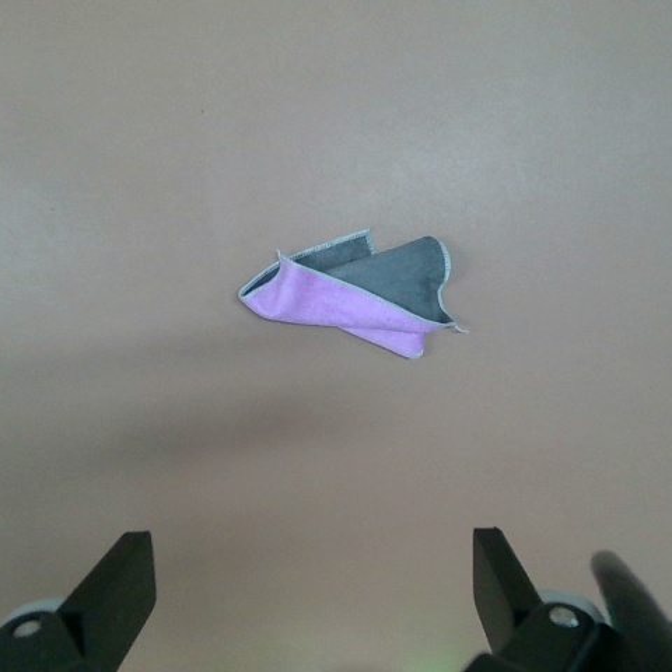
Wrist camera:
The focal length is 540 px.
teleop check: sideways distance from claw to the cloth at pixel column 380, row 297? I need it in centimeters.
About 4.6 cm to the right.
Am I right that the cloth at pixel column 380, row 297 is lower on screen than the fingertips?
No.
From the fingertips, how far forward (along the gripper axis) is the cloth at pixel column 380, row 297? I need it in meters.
Looks like 0.422 m.
